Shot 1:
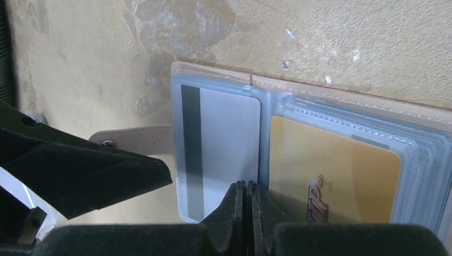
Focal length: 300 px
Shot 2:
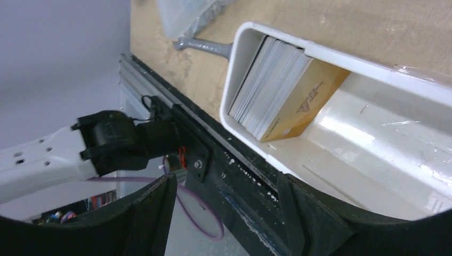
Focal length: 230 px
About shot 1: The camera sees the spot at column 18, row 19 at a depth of 34.3 cm.
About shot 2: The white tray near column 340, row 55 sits 13.4 cm from the camera.
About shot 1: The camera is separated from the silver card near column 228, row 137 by 15.4 cm.
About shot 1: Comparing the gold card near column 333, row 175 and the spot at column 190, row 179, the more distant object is the spot at column 190, row 179.
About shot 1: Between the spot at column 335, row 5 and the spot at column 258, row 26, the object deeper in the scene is the spot at column 258, row 26.
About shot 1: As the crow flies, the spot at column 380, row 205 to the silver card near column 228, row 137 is 8.1 cm.
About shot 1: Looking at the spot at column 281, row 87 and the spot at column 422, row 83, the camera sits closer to the spot at column 422, row 83.
